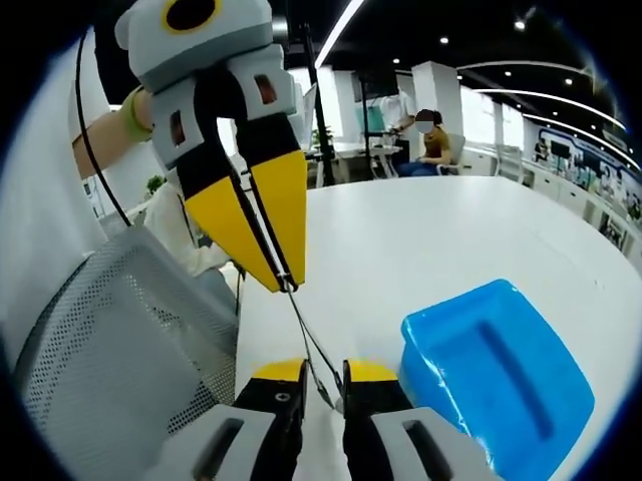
How far off is pixel [184, 137] from whoever took this picture in millimeters? A rough figure will do. Leave out the unit. -> 66
How far back from the lens is the person at [436, 140] in millimeters? A rough figure will do. Leave out the unit. -> 1656
Can you tell me which is farther away, pixel [306, 421] or pixel [281, 155]? -> pixel [306, 421]
How far apart, point to point, are pixel [196, 324] and the person at [436, 140] in millimeters? A rough figure will do. Leave out the unit. -> 2288
depth from camera for pixel [306, 273]
Measure in millimeters. A rough figure will do. Leave out the unit. -> 285
